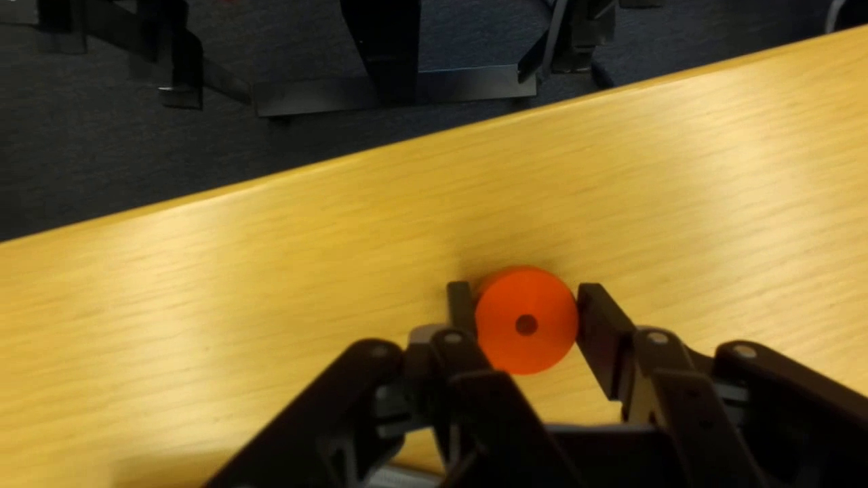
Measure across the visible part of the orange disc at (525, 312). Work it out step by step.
Actual span ≈ 3.6 cm
Edge pixels: (519, 266), (534, 373)
Span in the image = √((534 − 519)² + (373 − 266)²) = 108 px
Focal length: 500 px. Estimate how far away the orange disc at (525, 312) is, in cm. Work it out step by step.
Distance from the camera = focal length × actual span ÷ span in the image = 500 × 3.6 ÷ 108 = 16.7 cm
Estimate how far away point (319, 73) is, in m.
1.121
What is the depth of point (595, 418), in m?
0.191
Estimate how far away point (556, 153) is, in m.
0.175
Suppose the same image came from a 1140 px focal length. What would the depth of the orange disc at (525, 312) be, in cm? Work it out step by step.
Distance from the camera = focal length × actual span ÷ span in the image = 1140 × 3.6 ÷ 108 = 38.0 cm
